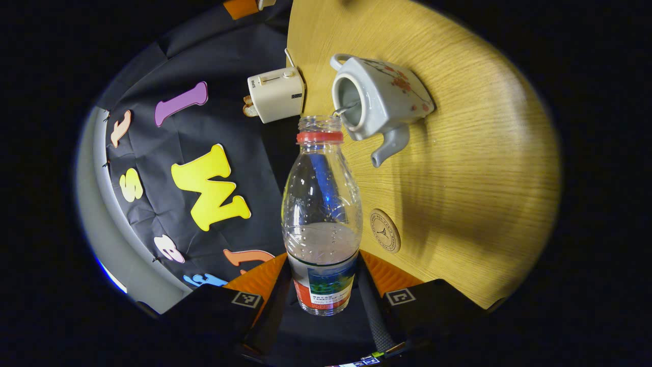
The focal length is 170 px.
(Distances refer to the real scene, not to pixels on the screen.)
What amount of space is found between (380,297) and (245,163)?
1.953 ft

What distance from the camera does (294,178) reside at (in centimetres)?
9.7

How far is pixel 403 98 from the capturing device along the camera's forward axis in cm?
8.2

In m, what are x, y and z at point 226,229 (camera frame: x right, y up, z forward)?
(-0.415, -0.211, 0.566)

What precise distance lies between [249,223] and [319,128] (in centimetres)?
60.4

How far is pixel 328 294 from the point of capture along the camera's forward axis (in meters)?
0.101

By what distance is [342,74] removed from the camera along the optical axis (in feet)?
0.296

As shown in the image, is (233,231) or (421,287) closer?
(421,287)

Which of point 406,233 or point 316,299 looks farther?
point 406,233

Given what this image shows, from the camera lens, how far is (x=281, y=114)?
0.411 meters

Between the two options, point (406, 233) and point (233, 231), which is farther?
point (233, 231)

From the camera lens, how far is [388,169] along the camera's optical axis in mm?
205

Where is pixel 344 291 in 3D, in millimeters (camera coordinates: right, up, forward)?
(16, -101, 108)

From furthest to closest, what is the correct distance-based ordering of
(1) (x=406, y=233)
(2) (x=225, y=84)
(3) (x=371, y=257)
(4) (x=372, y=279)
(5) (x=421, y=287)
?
(2) (x=225, y=84) > (1) (x=406, y=233) > (3) (x=371, y=257) > (4) (x=372, y=279) > (5) (x=421, y=287)

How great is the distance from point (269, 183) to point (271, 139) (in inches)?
7.19

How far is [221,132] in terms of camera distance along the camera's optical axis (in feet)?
1.610

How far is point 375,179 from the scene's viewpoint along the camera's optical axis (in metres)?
0.247

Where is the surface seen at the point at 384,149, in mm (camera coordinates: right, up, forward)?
(44, 30, 112)

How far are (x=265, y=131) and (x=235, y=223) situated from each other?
42.7cm

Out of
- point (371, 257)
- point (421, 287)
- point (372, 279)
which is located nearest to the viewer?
point (421, 287)

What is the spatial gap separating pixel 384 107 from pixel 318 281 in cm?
13.7

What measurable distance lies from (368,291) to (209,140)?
2.241 ft

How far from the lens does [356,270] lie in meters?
0.116
